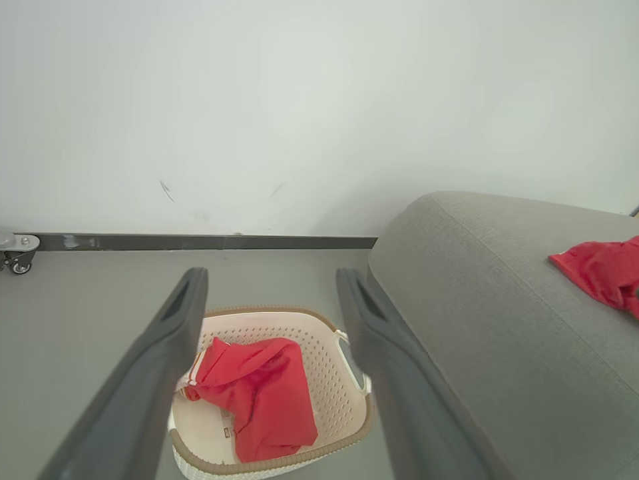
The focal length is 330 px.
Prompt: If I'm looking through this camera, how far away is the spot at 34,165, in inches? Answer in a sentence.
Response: The camera sees the spot at 34,165 at a depth of 21.4in.

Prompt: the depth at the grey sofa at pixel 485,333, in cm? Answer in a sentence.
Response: The range from the camera to the grey sofa at pixel 485,333 is 56.0cm.

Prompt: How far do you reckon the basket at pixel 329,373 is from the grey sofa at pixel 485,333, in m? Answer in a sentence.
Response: The 3D distance between the basket at pixel 329,373 and the grey sofa at pixel 485,333 comes to 0.258m.

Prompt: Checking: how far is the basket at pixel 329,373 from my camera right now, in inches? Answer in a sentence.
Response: The range from the camera to the basket at pixel 329,373 is 22.2in.

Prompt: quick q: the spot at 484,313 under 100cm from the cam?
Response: Yes.

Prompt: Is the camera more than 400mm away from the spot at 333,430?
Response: Yes.

